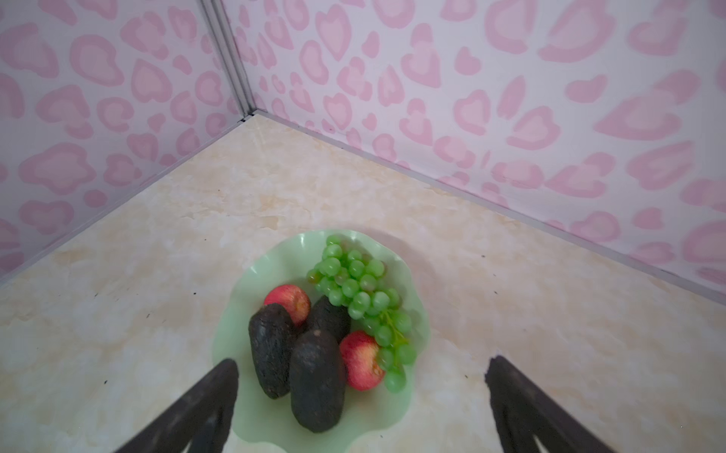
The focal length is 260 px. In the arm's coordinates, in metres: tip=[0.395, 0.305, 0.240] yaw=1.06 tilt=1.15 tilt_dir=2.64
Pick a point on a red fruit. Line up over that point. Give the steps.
Red fruit: at (359, 346)
Where the gripper would land: (365, 415)
Error right in the picture ≈ -0.005 m
Error up in the picture ≈ 0.054 m
Picture right, in the arm's axes = (cos(yaw), sin(yaw)) = (cos(1.06), sin(1.06)) = (0.489, 0.872)
Picture up, in the arm's axes = (-sin(yaw), cos(yaw)) = (-0.872, 0.489)
Move = error right * picture right + error up * picture up = -0.005 * (0.489, 0.872) + 0.054 * (-0.872, 0.489) = (-0.050, 0.022) m
Target = tip + move = (0.395, 0.305) + (-0.050, 0.022) = (0.345, 0.327) m
Length of the move = sqrt((-0.050)^2 + 0.022^2) = 0.055 m
Lined up to begin with (within 0.02 m)? 0.055 >= 0.02, so no
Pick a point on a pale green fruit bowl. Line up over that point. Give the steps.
Pale green fruit bowl: at (263, 422)
Where the gripper would land: (365, 415)
Error right in the picture ≈ -0.095 m
Error up in the picture ≈ -0.003 m
Picture right, in the arm's axes = (cos(yaw), sin(yaw)) = (cos(1.06), sin(1.06)) = (0.489, 0.872)
Picture up, in the arm's axes = (-sin(yaw), cos(yaw)) = (-0.872, 0.489)
Move = error right * picture right + error up * picture up = -0.095 * (0.489, 0.872) + (-0.003) * (-0.872, 0.489) = (-0.044, -0.084) m
Target = tip + move = (0.395, 0.305) + (-0.044, -0.084) = (0.351, 0.221) m
Length of the move = sqrt((-0.044)^2 + (-0.084)^2) = 0.095 m
Lined up to begin with (within 0.02 m)? 0.095 >= 0.02, so no
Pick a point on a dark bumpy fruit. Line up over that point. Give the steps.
Dark bumpy fruit: at (270, 327)
Where the gripper would land: (365, 415)
Error right in the picture ≈ -0.091 m
Error up in the picture ≈ 0.066 m
Picture right, in the arm's axes = (cos(yaw), sin(yaw)) = (cos(1.06), sin(1.06)) = (0.489, 0.872)
Picture up, in the arm's axes = (-sin(yaw), cos(yaw)) = (-0.872, 0.489)
Move = error right * picture right + error up * picture up = -0.091 * (0.489, 0.872) + 0.066 * (-0.872, 0.489) = (-0.102, -0.047) m
Target = tip + move = (0.395, 0.305) + (-0.102, -0.047) = (0.293, 0.258) m
Length of the move = sqrt((-0.102)^2 + (-0.047)^2) = 0.112 m
Lined up to begin with (within 0.02 m)? 0.112 >= 0.02, so no
